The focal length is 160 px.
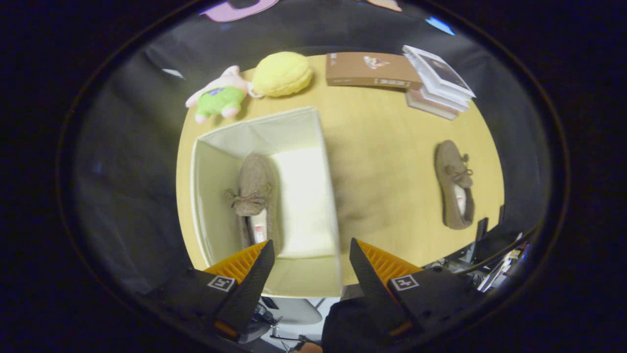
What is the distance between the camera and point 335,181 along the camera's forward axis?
1.092 feet

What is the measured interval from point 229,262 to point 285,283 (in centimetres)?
15.0

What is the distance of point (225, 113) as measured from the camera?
334 millimetres

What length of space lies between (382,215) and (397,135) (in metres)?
0.217

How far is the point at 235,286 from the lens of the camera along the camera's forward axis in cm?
6.3

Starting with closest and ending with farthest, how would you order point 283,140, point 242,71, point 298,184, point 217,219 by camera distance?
1. point 217,219
2. point 283,140
3. point 298,184
4. point 242,71

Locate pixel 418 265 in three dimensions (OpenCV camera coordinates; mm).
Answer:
(250, 235, 286)

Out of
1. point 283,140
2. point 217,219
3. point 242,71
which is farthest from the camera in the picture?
point 242,71

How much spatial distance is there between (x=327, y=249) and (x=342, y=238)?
41 mm

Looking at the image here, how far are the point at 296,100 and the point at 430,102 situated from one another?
36.7 cm

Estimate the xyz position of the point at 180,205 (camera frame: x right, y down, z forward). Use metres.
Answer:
(-0.446, 0.083, 0.376)

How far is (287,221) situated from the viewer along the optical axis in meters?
0.323

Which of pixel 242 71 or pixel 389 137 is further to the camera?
pixel 242 71

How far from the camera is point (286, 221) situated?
0.324 m

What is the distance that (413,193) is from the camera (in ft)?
1.039

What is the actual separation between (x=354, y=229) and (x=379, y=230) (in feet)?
0.187

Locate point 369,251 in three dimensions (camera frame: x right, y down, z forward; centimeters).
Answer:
(4.3, 6.5, 11.7)

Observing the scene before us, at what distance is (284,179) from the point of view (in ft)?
1.102

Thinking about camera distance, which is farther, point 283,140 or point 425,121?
point 425,121

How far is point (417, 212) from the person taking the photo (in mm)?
310

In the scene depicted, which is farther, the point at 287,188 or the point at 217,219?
the point at 287,188

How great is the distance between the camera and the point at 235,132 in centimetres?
21.3

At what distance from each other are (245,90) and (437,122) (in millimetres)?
557
